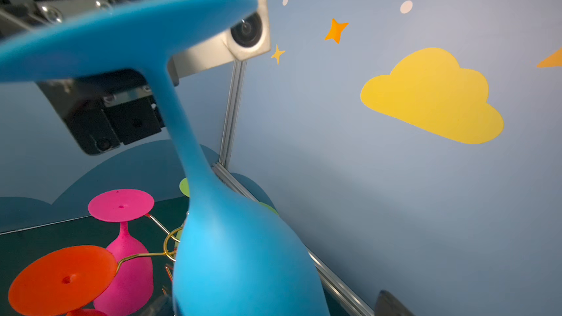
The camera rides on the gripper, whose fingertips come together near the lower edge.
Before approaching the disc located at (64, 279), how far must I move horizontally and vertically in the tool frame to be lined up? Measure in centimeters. 19.2 centimeters to the left; 8.8 centimeters down.
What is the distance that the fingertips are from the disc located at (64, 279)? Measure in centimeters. Roughly 22.9 centimeters.
